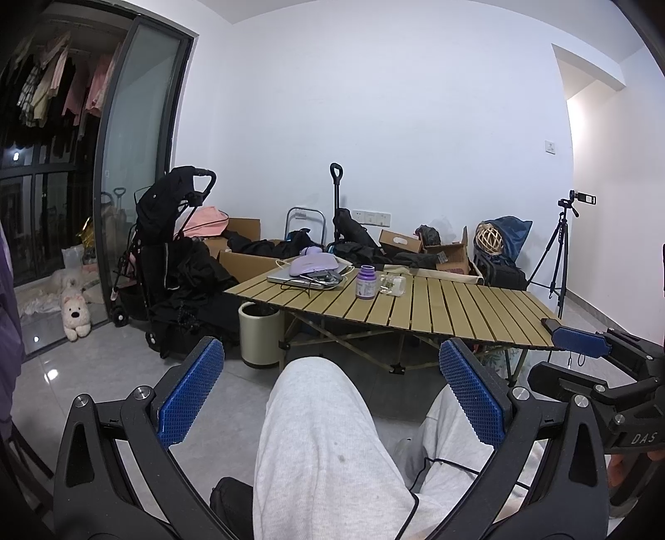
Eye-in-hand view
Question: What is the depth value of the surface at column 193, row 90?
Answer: 1516 mm

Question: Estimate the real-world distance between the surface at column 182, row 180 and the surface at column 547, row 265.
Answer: 2131 mm

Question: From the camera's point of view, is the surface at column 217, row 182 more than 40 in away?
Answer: yep

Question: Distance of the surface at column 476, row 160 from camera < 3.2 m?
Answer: yep

